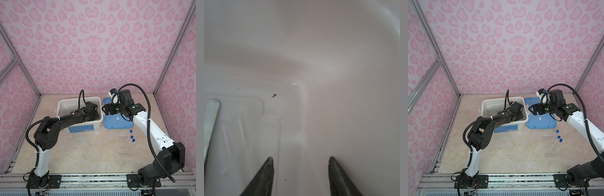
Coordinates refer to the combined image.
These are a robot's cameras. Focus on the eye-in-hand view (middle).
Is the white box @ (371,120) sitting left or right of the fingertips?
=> Right.
